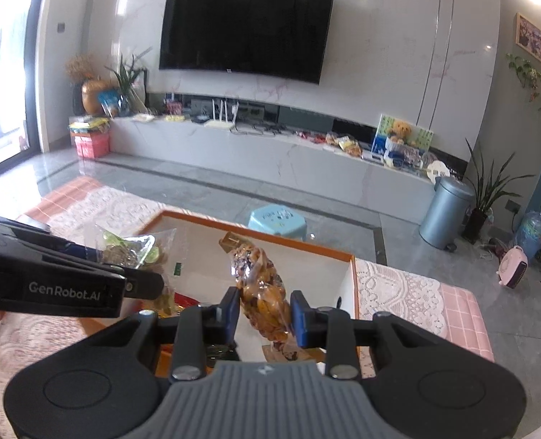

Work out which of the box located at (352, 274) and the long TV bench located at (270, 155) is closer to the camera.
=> box
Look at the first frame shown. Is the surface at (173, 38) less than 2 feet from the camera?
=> no
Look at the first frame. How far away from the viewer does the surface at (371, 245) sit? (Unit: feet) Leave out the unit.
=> 4
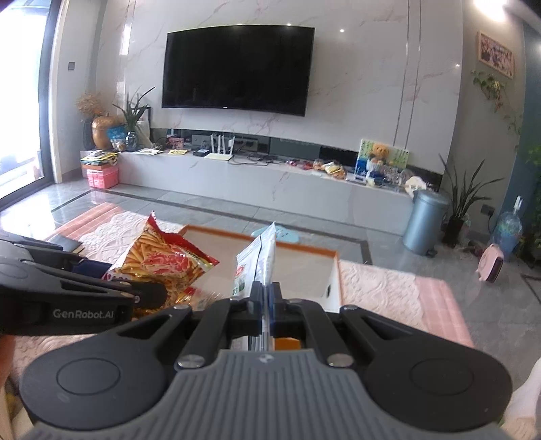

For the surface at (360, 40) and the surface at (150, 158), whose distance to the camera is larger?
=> surface at (150, 158)
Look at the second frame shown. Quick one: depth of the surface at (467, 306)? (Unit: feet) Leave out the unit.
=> 3
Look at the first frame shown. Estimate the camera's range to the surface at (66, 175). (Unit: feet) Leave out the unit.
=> 5
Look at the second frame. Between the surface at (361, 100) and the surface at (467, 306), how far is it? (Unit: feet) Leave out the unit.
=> 5
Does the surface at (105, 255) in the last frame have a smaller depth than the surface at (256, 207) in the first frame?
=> yes
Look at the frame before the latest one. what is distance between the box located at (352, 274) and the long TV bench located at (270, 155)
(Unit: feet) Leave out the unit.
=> 5
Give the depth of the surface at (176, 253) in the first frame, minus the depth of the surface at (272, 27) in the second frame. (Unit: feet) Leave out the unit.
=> -4
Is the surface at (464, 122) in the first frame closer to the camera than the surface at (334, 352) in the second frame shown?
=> no
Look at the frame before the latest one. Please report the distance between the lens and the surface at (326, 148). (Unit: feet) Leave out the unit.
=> 5
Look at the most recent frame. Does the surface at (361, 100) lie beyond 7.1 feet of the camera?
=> no
